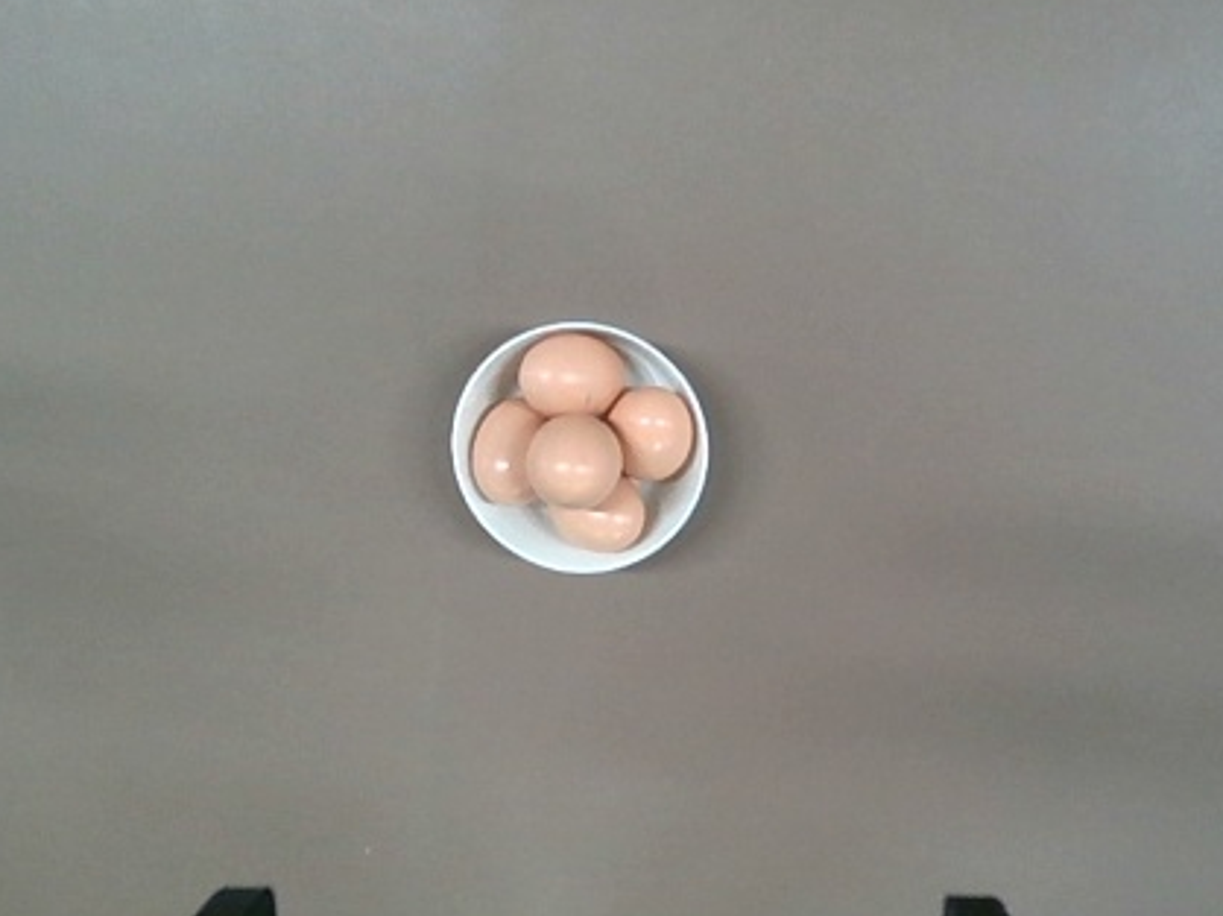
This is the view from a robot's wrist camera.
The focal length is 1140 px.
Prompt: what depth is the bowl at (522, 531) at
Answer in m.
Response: 0.549m.

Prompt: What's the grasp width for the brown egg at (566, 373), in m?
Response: 0.048m.

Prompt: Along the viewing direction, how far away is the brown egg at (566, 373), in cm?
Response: 51.8cm.

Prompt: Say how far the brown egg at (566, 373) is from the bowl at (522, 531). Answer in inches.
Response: 3.3in.

